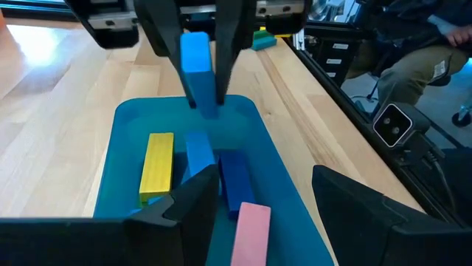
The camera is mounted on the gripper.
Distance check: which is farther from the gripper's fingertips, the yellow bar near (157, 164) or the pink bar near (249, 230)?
The yellow bar
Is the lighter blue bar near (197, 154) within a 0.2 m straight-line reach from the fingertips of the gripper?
Yes
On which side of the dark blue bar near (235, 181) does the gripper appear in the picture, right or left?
Right
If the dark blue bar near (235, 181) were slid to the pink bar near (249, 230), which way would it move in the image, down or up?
Down
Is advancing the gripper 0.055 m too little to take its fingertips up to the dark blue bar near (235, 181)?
Yes
